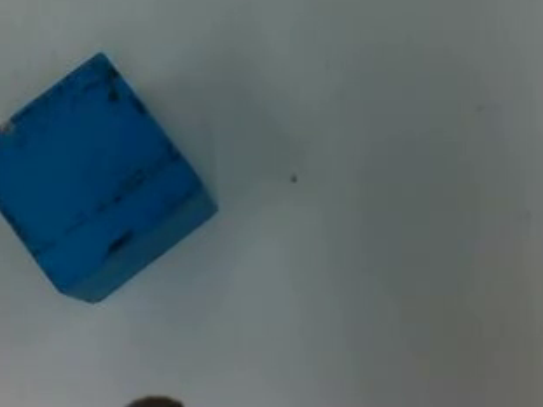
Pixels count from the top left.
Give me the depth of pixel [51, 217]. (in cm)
~28.6 centimeters.
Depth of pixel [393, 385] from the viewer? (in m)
~0.324 meters.
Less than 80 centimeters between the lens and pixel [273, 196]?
Yes.
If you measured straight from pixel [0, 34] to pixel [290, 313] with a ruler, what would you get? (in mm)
~133 millimeters.
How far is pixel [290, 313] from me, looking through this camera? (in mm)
~329 millimeters.
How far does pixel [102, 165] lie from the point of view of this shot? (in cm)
~28.9 centimeters.
